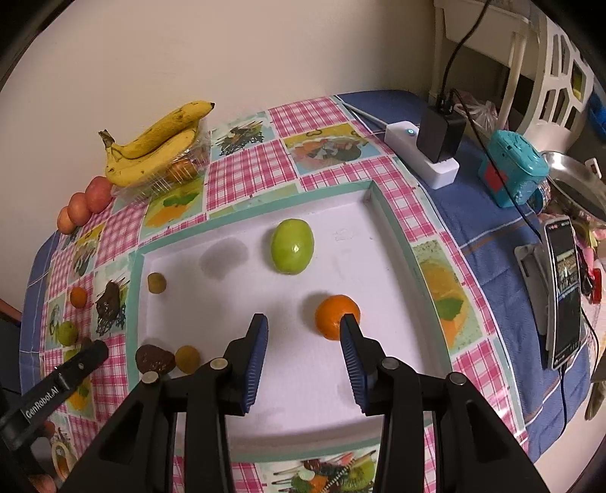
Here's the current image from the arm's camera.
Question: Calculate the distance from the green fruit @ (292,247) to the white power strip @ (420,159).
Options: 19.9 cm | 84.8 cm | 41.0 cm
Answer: 19.9 cm

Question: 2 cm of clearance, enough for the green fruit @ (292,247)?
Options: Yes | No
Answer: No

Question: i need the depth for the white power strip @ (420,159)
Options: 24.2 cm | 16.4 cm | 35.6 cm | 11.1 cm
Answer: 24.2 cm

